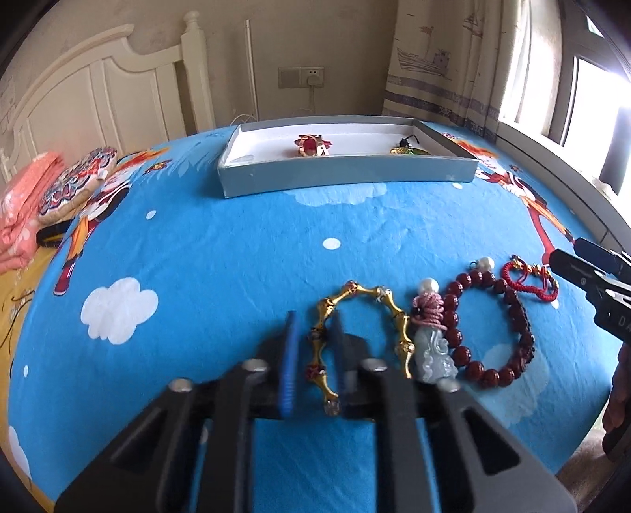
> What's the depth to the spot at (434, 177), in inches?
Close to 9.5 inches.
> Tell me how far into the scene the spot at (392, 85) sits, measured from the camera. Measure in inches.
Estimated at 23.6 inches.
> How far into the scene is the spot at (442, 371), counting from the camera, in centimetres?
10.0 centimetres or so.
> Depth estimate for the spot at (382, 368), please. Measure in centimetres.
7.2 centimetres.
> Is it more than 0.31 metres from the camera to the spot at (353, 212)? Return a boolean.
false
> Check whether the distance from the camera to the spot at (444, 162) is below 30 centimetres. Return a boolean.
true
